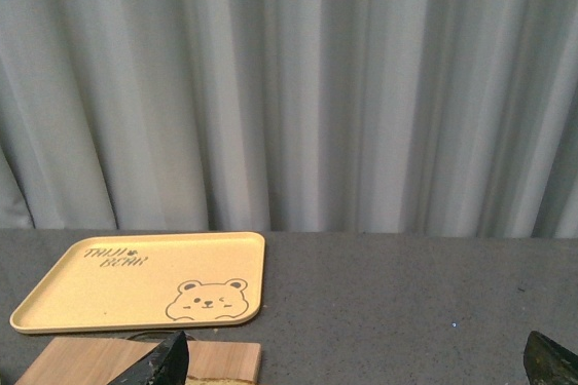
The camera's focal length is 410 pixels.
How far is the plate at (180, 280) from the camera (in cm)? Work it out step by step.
Actual size ~ 31.4 cm
Edges: (36, 286), (262, 277)
Size in the image = sqrt((262 - 36)**2 + (286 - 277)**2) = 226 px
Distance from the camera = focal length * actual size / size in the image = 410 * 31.4 / 226 = 57.0 cm
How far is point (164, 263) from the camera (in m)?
0.634
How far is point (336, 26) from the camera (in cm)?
59.0
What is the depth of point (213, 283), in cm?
58.1
